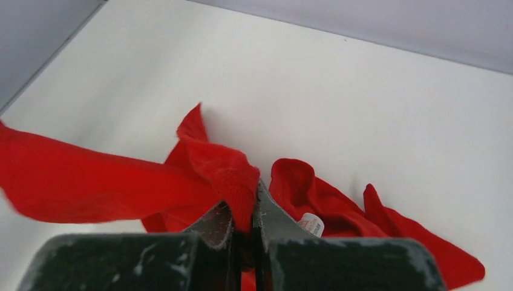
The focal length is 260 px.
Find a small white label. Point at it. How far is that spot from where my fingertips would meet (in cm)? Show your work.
Where the fingertips would meet: at (249, 183), depth ≈ 14.9 cm
Small white label: at (310, 221), depth ≈ 31.3 cm
Ahead = object depth - fingertip depth = 31.3 - 14.9 = 16.4 cm
Right of the fingertips ≈ 6.9 cm
Down from the fingertips ≈ 6.8 cm
Straight-line distance = sqrt(ahead^2 + right^2 + down^2) = sqrt(16.4^2 + 6.9^2 + 6.8^2) = 19.0 cm
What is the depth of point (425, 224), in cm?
33.5
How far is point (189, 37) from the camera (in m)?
0.528
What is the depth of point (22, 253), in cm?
37.7
